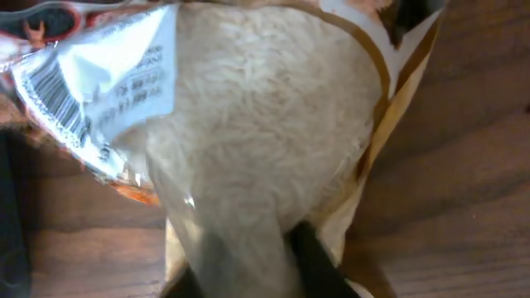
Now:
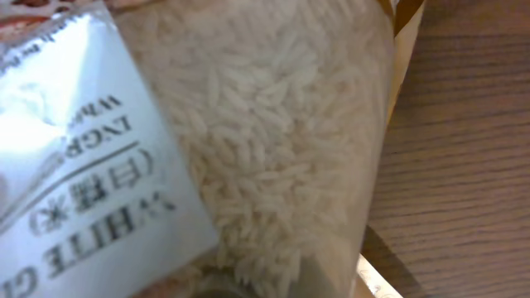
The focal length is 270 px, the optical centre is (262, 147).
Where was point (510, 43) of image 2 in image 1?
out of view
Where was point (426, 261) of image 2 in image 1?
out of view
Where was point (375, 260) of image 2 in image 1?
out of view
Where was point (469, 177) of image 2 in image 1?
out of view
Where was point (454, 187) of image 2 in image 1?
out of view
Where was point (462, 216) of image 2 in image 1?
out of view
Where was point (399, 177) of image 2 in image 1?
out of view
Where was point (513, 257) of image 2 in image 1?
out of view
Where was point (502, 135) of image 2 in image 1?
out of view
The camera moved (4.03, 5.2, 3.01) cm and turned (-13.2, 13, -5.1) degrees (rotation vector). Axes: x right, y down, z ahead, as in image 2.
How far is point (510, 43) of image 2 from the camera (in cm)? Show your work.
In image 1: out of view, so can't triangulate
Depth by eye ≈ 9.5 cm
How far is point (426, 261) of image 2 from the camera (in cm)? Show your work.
In image 1: out of view, so can't triangulate
Depth by eye ≈ 12.1 cm
